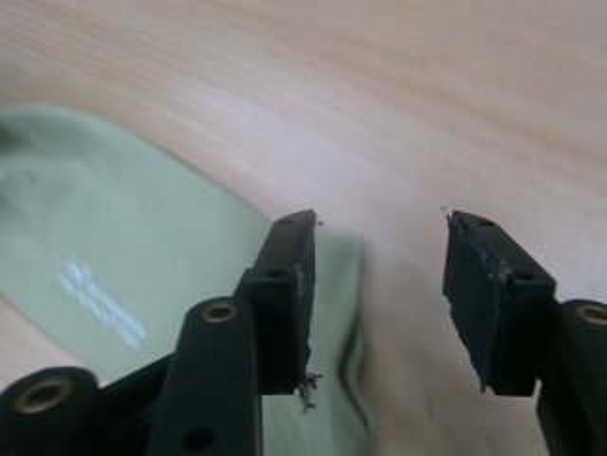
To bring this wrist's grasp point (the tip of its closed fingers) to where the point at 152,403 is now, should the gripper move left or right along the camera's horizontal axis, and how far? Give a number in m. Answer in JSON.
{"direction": "left", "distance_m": 0.043}

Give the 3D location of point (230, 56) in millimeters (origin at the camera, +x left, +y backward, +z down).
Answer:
(34, -200, -82)

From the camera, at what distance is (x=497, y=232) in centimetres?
8.7

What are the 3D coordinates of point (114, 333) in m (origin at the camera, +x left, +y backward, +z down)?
(0.066, -0.152, 0.037)

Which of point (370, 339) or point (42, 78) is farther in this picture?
point (42, 78)

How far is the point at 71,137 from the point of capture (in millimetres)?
183

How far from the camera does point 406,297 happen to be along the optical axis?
14.7 cm

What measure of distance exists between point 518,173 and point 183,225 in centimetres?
13.7

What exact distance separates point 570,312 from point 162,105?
0.181 metres

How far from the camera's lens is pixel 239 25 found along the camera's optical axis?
0.207 m

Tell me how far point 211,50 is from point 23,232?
4.46 inches

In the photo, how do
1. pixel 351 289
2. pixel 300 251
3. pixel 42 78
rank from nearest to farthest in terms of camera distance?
pixel 300 251 < pixel 351 289 < pixel 42 78

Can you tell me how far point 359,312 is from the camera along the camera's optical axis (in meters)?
0.147

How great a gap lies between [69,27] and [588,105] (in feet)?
0.830

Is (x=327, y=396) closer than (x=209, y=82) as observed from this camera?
Yes

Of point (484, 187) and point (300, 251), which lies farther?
point (484, 187)

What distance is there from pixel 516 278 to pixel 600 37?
7.26 inches

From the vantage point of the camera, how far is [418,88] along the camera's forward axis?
7.17 inches

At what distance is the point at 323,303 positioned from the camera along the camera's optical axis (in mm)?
150

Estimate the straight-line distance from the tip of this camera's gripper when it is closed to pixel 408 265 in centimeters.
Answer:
4.6

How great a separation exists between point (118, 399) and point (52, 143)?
0.153m

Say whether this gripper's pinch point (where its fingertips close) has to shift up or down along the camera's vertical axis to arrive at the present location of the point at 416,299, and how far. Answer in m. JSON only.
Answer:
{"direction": "down", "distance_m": 0.019}

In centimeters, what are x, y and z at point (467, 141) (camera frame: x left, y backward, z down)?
(-7.0, -16.9, -3.7)

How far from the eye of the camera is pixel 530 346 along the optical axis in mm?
72

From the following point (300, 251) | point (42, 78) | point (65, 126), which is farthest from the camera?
point (42, 78)

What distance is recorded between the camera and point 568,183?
158mm

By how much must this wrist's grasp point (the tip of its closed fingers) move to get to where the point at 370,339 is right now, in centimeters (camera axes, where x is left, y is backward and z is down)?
(-0.5, -3.1, 3.2)
